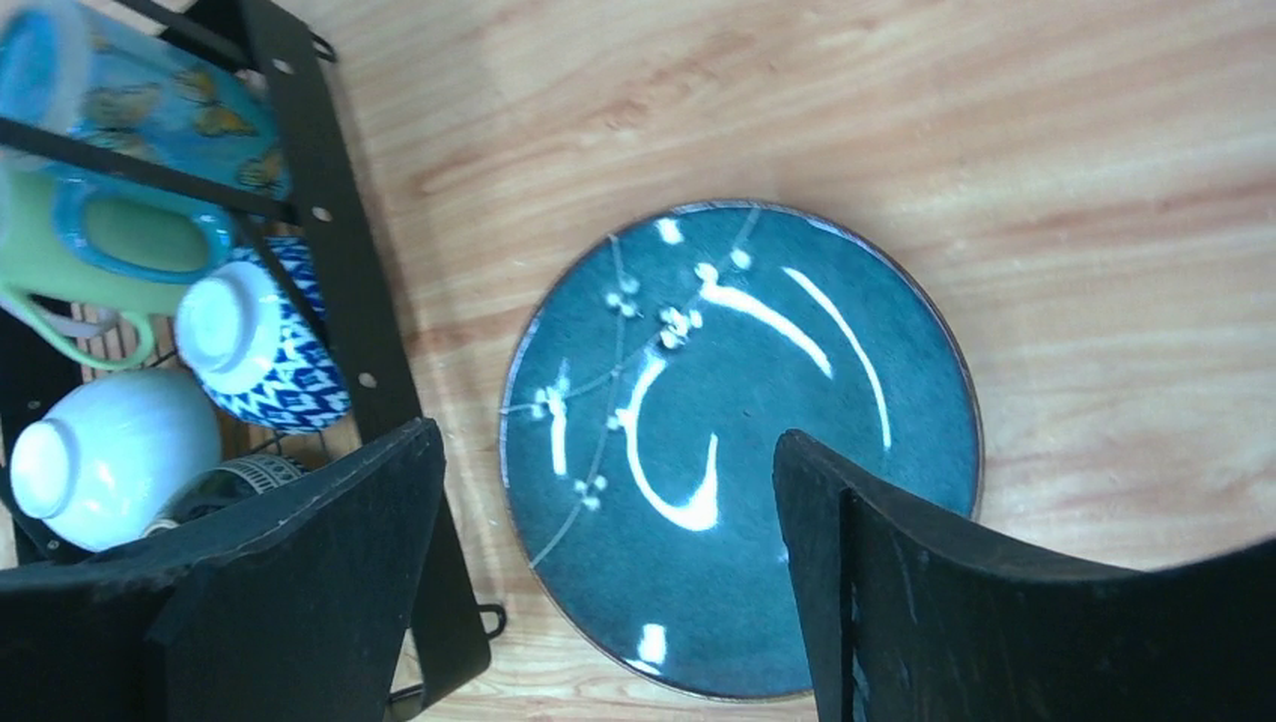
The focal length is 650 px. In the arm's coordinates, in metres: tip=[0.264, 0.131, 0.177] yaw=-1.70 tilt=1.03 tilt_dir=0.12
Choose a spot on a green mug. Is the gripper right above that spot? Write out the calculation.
Green mug: pixel (143, 233)
Going straight down, the gripper lands at: (754, 428)
Gap right in the image ~ -0.311 m
Gap up in the image ~ 0.107 m
Image right, in the arm's axes = (cos(yaw), sin(yaw)) = (cos(-1.70), sin(-1.70)) = (-0.129, -0.992)
Image up, in the arm's axes = (-sin(yaw), cos(yaw)) = (0.992, -0.129)
Move = gap right * image right + gap up * image up = -0.311 * (-0.129, -0.992) + 0.107 * (0.992, -0.129) = (0.146, 0.295) m
New position = tip + move = (0.264, 0.131) + (0.146, 0.295) = (0.410, 0.426) m
Distance to move = sqrt(0.146**2 + 0.295**2) = 0.329 m
Lined up (within 0.02 m)? 0.329 >= 0.02, so no
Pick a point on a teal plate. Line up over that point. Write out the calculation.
Teal plate: pixel (733, 330)
Going straight down, the gripper lands at: (754, 428)
Gap right in the image ~ -0.008 m
Gap up in the image ~ 0.044 m
Image right, in the arm's axes = (cos(yaw), sin(yaw)) = (cos(-1.70), sin(-1.70)) = (-0.129, -0.992)
Image up, in the arm's axes = (-sin(yaw), cos(yaw)) = (0.992, -0.129)
Move = gap right * image right + gap up * image up = -0.008 * (-0.129, -0.992) + 0.044 * (0.992, -0.129) = (0.045, 0.002) m
New position = tip + move = (0.264, 0.131) + (0.045, 0.002) = (0.309, 0.133) m
Distance to move = sqrt(0.045**2 + 0.002**2) = 0.045 m
Lined up before moving (within 0.02 m)? 0.045 >= 0.02, so no
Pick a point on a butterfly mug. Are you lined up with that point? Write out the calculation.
Butterfly mug: pixel (100, 83)
Going straight down, the gripper lands at: (754, 428)
Gap right in the image ~ -0.268 m
Gap up in the image ~ 0.159 m
Image right, in the arm's axes = (cos(yaw), sin(yaw)) = (cos(-1.70), sin(-1.70)) = (-0.129, -0.992)
Image up, in the arm's axes = (-sin(yaw), cos(yaw)) = (0.992, -0.129)
Move = gap right * image right + gap up * image up = -0.268 * (-0.129, -0.992) + 0.159 * (0.992, -0.129) = (0.192, 0.245) m
New position = tip + move = (0.264, 0.131) + (0.192, 0.245) = (0.456, 0.376) m
Distance to move = sqrt(0.192**2 + 0.245**2) = 0.311 m
Lined up (within 0.02 m)? 0.311 >= 0.02, so no
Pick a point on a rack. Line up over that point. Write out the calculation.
Rack: pixel (241, 33)
Going straight down, the gripper lands at: (754, 428)
Gap right in the image ~ -0.269 m
Gap up in the image ~ 0.222 m
Image right, in the arm's axes = (cos(yaw), sin(yaw)) = (cos(-1.70), sin(-1.70)) = (-0.129, -0.992)
Image up, in the arm's axes = (-sin(yaw), cos(yaw)) = (0.992, -0.129)
Move = gap right * image right + gap up * image up = -0.269 * (-0.129, -0.992) + 0.222 * (0.992, -0.129) = (0.255, 0.238) m
New position = tip + move = (0.264, 0.131) + (0.255, 0.238) = (0.519, 0.369) m
Distance to move = sqrt(0.255**2 + 0.238**2) = 0.349 m
Lined up before moving (within 0.02 m)? 0.349 >= 0.02, so no
